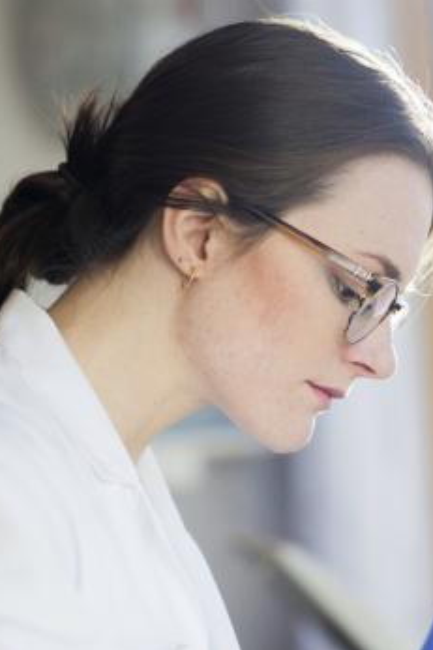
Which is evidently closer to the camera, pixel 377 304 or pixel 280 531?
pixel 377 304

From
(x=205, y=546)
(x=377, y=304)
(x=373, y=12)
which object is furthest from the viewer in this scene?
(x=205, y=546)

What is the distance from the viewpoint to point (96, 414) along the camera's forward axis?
124 cm

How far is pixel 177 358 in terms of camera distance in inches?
51.4

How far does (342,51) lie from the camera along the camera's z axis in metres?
1.31

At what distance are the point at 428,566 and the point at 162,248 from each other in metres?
2.14

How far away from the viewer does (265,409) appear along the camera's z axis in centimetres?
130

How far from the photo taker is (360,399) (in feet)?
10.8

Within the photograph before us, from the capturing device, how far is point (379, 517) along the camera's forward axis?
3309 millimetres

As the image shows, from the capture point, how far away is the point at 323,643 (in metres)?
3.59

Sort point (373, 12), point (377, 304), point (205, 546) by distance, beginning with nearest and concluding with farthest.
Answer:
point (377, 304) < point (373, 12) < point (205, 546)

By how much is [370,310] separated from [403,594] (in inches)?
82.1

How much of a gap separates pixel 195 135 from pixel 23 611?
0.50 meters

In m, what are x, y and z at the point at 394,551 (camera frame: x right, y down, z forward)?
(0.39, 0.50, 3.30)

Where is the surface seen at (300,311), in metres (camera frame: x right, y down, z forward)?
(0.07, -0.01, 1.28)

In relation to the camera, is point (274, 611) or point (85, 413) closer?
point (85, 413)

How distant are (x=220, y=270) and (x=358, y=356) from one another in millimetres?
143

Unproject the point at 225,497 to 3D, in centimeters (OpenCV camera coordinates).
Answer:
(2, 45, 394)

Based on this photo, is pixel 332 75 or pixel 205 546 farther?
pixel 205 546

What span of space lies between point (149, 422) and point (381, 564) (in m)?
2.07

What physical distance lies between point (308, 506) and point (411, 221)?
7.58 ft

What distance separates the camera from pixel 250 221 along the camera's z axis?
126cm

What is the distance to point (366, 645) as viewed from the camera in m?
2.49
